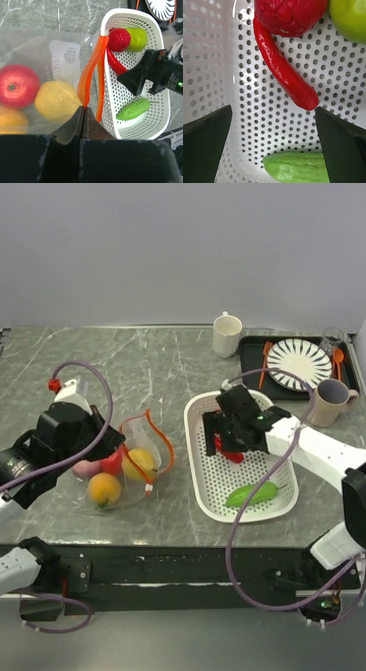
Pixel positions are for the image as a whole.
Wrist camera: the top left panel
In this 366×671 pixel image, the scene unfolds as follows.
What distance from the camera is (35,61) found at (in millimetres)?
339

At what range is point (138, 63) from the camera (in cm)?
30.8

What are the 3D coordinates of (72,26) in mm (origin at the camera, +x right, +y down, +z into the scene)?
(-49, -169, 390)

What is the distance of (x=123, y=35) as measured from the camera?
15.70 inches

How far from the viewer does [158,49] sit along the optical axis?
1.539 ft

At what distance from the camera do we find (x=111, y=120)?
36.9cm

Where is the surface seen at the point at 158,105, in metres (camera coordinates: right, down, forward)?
(0.225, 0.047, 0.498)

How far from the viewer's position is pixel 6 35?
0.307m

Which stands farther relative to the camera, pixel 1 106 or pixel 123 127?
pixel 123 127

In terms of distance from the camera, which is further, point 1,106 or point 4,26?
point 4,26

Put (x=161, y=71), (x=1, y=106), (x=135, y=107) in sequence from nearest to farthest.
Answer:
(x=1, y=106)
(x=161, y=71)
(x=135, y=107)

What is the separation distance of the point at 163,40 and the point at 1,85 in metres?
0.567

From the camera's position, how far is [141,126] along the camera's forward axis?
49.1 centimetres

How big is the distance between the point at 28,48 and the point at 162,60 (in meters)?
0.281

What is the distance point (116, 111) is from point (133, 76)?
162 millimetres

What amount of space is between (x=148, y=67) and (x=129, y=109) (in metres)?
0.182

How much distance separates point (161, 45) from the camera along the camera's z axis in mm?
458
